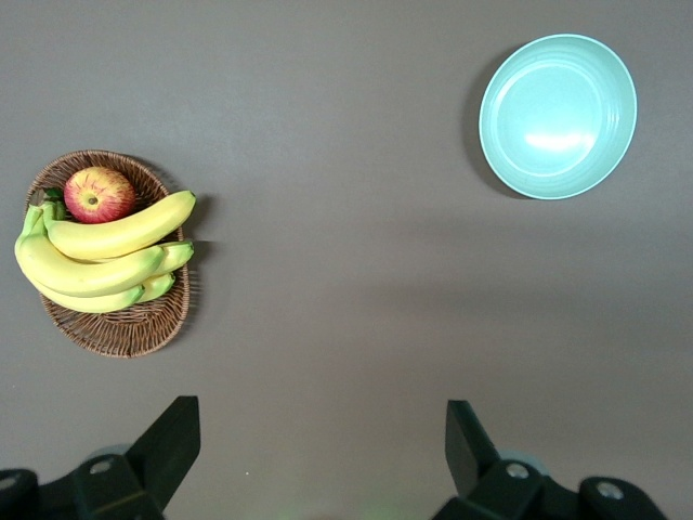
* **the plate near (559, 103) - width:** 19.5 cm
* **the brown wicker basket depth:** 58.8 cm
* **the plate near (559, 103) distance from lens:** 53.7 cm
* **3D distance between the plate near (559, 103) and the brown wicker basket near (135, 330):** 64.8 cm
